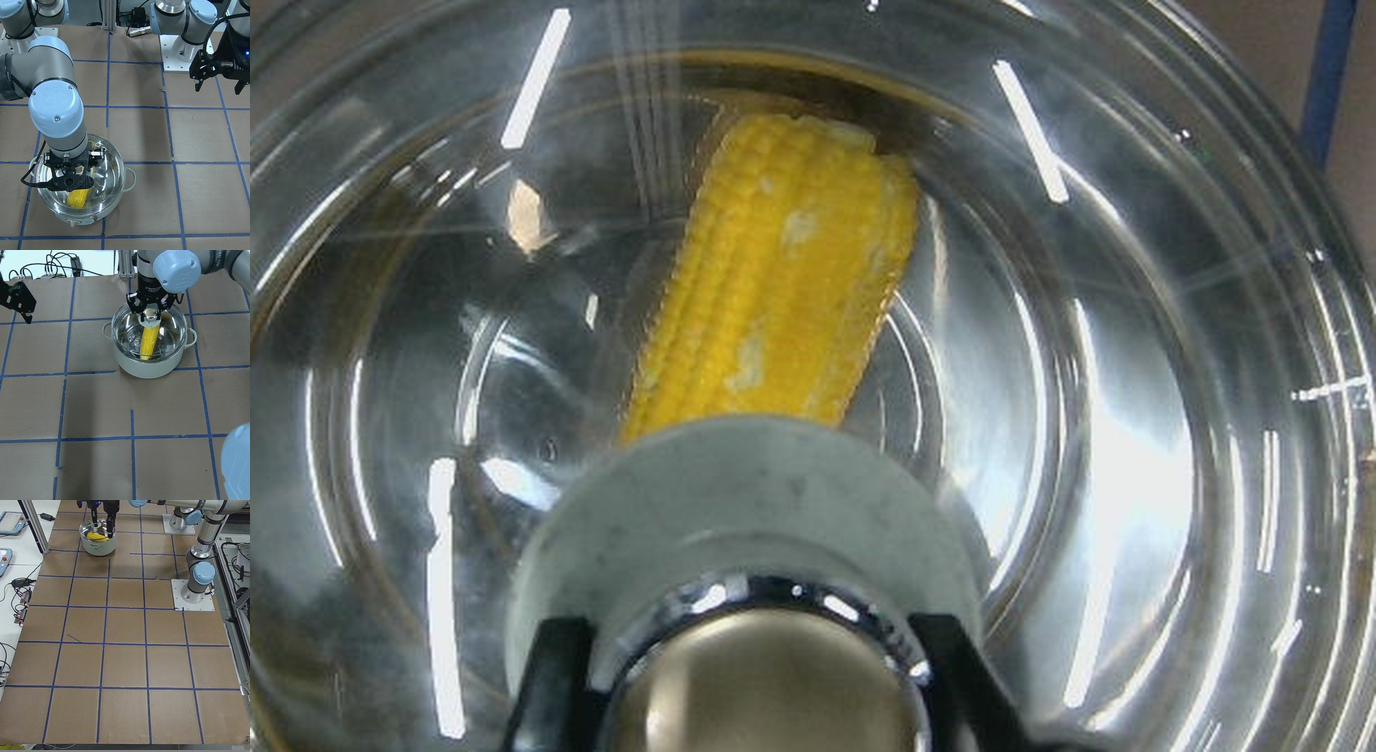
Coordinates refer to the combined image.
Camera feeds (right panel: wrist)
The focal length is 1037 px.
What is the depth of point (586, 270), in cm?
27.6
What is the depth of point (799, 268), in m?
0.224
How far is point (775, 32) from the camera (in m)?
0.195
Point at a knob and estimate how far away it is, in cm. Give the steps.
Pixel: (764, 712)
Edges: (615, 721), (924, 721)
Apparent size = 924 - 615 = 309 px
True size ~ 3.9 cm
Depth = focal length * true size / apparent size = 1037 * 3.9 / 309 = 13.1 cm
